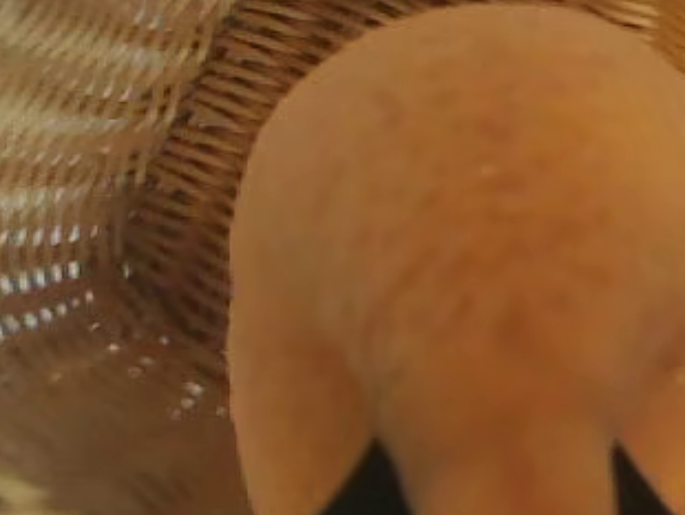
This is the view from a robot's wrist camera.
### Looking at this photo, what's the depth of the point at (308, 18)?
About 0.290 metres.

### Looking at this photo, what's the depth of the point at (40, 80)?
About 0.268 metres.

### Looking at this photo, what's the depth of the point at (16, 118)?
About 0.268 metres.

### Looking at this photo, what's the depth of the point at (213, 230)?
About 0.296 metres.

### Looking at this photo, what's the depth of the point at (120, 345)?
About 0.293 metres.

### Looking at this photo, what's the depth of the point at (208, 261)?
About 0.296 metres.

